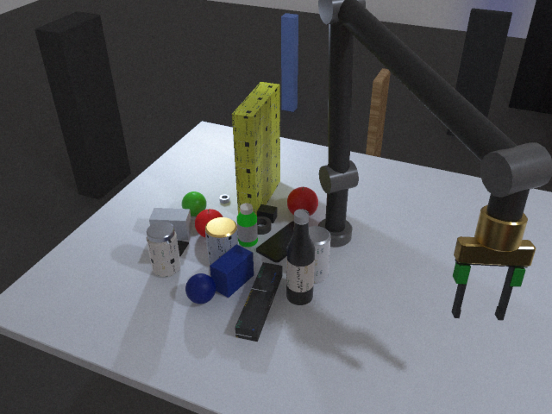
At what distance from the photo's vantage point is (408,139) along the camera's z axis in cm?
353.4

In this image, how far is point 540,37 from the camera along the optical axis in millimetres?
3560

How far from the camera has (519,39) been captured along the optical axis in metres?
5.00

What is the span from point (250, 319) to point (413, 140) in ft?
8.67

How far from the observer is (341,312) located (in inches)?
47.17

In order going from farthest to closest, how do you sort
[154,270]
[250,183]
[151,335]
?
[250,183] → [154,270] → [151,335]

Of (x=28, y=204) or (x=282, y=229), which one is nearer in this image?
(x=282, y=229)

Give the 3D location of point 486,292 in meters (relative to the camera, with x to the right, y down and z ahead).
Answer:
(0.474, 0.194, 1.243)

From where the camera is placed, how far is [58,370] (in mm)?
2109

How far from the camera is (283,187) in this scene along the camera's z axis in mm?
1592

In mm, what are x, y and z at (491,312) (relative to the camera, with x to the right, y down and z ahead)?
(466, 229, 1194)

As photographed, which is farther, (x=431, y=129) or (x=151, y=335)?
(x=431, y=129)

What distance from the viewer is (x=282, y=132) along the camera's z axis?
362.4 cm

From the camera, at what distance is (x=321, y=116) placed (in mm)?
3809

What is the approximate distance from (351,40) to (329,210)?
409 mm

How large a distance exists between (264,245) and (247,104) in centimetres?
34.8

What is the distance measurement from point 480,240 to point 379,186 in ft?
2.51
